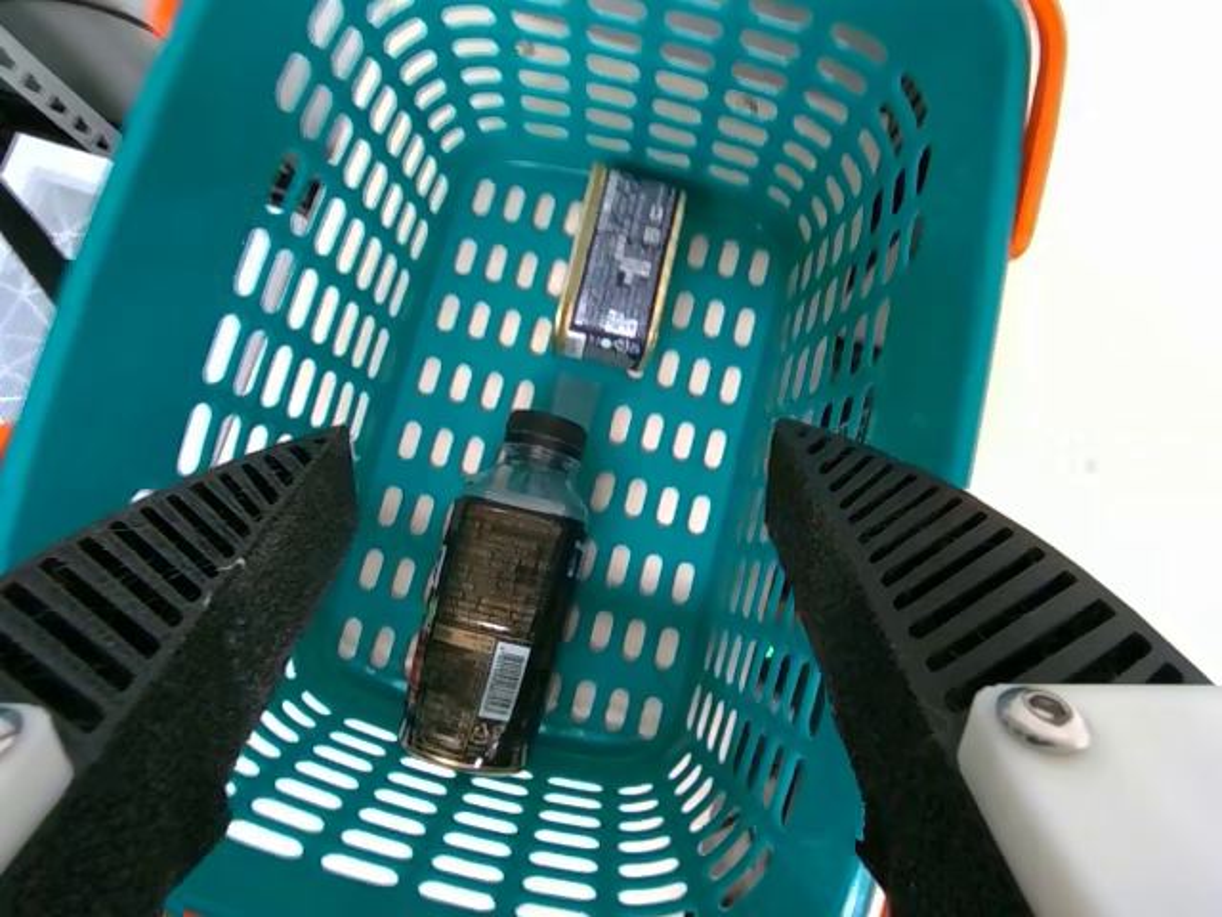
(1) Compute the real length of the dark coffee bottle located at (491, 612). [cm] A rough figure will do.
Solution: roughly 16 cm
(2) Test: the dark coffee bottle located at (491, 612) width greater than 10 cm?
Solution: no
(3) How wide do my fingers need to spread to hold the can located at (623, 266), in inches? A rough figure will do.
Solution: roughly 2 in
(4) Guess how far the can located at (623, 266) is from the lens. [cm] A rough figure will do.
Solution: roughly 38 cm
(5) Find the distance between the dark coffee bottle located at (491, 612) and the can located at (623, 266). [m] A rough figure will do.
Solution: roughly 0.18 m
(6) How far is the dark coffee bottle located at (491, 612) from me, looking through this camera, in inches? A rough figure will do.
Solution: roughly 13 in
